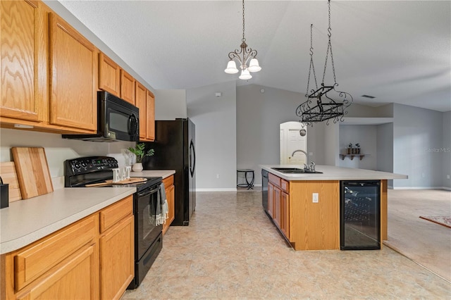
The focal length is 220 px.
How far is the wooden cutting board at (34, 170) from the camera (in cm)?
156.6
